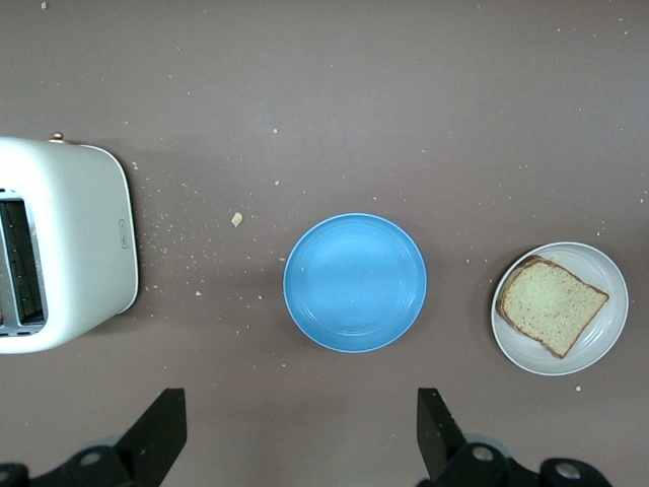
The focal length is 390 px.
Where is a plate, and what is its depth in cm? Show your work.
Location: (355, 273)
Opposite edges: (284, 283), (426, 283)
Size in the image = 426 - 284 = 142 px
Actual size: about 19.8 cm
Depth = focal length * actual size / size in the image = 390 * 19.8 / 142 = 54.4 cm
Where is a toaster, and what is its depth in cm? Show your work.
Location: (68, 263)
Opposite edges: (68, 142), (68, 339)
Size in the image = 339 - 142 = 197 px
Actual size: about 21.9 cm
Depth = focal length * actual size / size in the image = 390 * 21.9 / 197 = 43.4 cm
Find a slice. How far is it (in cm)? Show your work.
Location: (546, 301)
Opposite edges: (526, 334), (570, 271)
Size in the image = sqrt((570 - 526)^2 + (334 - 271)^2) = 77 px
Actual size: about 10.7 cm
Depth = focal length * actual size / size in the image = 390 * 10.7 / 77 = 54.2 cm
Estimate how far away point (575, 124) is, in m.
0.539
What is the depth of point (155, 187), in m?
0.538
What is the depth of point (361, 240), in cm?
55.0
